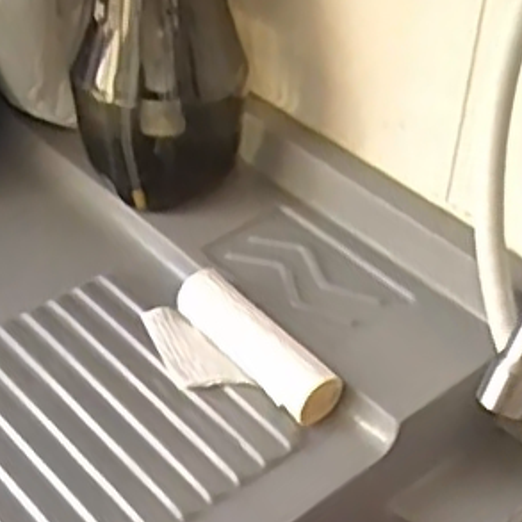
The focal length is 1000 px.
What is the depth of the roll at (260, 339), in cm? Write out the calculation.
Endpoints: (182, 283), (332, 412)
True size ≈ 12.9 cm
Size in pixels = √((332 − 182)² + (412 − 283)²) = 198 px
Depth = focal length × true size ÷ size in pixels = 1000 × 12.9 ÷ 198 = 65.2 cm
